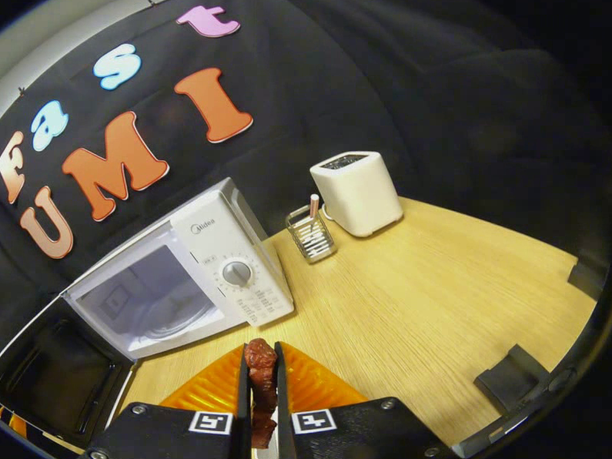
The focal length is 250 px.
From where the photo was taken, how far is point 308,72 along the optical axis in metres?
0.657

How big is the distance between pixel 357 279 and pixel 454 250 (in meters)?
0.181

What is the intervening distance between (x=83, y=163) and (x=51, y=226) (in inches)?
13.40

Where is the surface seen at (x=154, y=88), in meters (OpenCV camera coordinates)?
(-0.451, -0.529, 0.544)

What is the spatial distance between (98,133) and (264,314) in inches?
32.12

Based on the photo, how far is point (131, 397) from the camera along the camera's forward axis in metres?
0.282

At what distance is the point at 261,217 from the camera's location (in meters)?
0.784

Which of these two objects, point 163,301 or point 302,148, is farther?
point 302,148

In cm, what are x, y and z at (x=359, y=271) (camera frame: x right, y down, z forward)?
(9.9, 8.5, 43.4)

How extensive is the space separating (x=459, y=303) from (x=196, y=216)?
0.369m

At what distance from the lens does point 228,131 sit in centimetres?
66.8

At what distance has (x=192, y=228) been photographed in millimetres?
291

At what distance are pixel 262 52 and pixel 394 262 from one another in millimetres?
804

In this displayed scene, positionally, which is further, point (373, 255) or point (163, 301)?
point (163, 301)

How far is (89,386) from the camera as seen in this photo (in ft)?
0.739

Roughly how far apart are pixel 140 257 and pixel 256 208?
1.591ft

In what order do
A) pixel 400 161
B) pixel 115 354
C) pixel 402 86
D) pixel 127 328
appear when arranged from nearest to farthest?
pixel 115 354
pixel 127 328
pixel 402 86
pixel 400 161

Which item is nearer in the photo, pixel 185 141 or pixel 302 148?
pixel 185 141

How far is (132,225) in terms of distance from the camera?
668mm

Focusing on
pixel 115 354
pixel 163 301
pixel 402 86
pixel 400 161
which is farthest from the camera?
pixel 400 161

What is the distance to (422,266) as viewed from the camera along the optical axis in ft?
1.192

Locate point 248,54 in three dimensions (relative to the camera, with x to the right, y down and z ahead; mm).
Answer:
(-150, -662, 594)

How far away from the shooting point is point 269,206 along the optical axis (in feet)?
2.556
